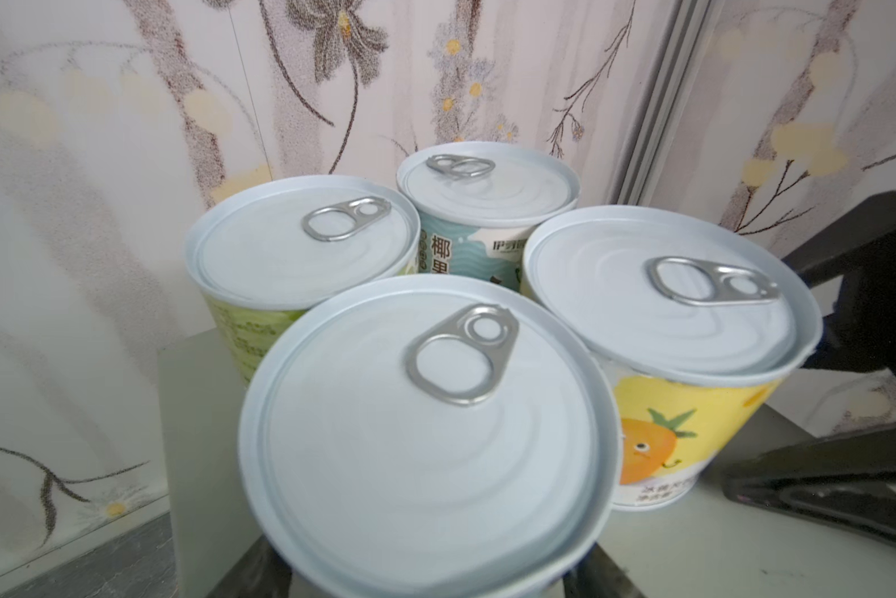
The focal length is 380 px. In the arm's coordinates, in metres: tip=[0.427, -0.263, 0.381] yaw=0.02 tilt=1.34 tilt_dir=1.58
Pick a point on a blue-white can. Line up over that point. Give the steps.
Blue-white can: pixel (483, 189)
Spot straight below the gripper: (422, 543)
Gap right in the picture ≈ 0.024 m
Gap up in the picture ≈ 0.110 m
Picture right, in the arm's axes = (cos(yaw), sin(yaw)) = (cos(0.02), sin(0.02)) = (1.000, 0.020)
Picture up, in the arm's axes = (-sin(yaw), cos(yaw)) = (-0.020, 1.000)
Move = gap right × picture right + gap up × picture up = 0.024 × (1.000, 0.020) + 0.110 × (-0.020, 1.000) = (0.022, 0.110) m
Goal = tip + move = (0.427, -0.263) + (0.022, 0.110) = (0.449, -0.153) m
Distance to move = √(0.022² + 0.110²) = 0.112 m
Lined up before the move (within 0.02 m)? 0.112 ≥ 0.02, so no
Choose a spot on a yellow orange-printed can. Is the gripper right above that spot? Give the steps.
Yellow orange-printed can: pixel (695, 319)
Spot straight below the gripper: (422, 543)
Gap right in the picture ≈ 0.071 m
Gap up in the picture ≈ 0.037 m
Picture right, in the arm's axes = (cos(yaw), sin(yaw)) = (cos(0.02), sin(0.02)) = (1.000, 0.020)
Picture up, in the arm's axes = (-sin(yaw), cos(yaw)) = (-0.020, 1.000)
Move = gap right × picture right + gap up × picture up = 0.071 × (1.000, 0.020) + 0.037 × (-0.020, 1.000) = (0.070, 0.038) m
Goal = tip + move = (0.427, -0.263) + (0.070, 0.038) = (0.497, -0.225) m
Distance to move = √(0.070² + 0.038²) = 0.080 m
Lined up (within 0.02 m)? 0.080 ≥ 0.02, so no
